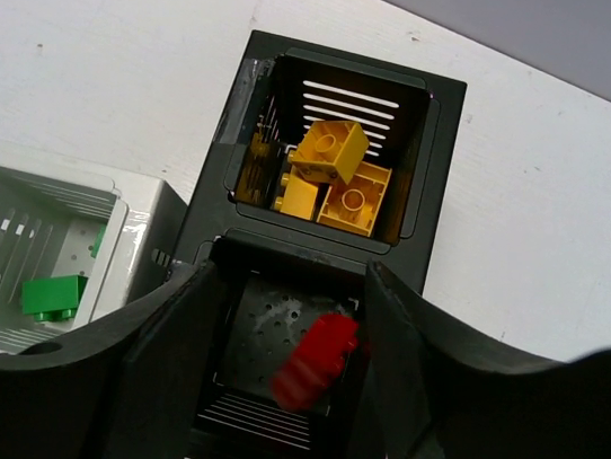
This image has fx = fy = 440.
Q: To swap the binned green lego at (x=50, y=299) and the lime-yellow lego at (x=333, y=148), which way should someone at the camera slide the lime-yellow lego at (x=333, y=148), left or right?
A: Left.
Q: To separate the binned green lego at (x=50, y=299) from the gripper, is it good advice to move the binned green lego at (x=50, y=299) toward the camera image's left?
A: Yes.
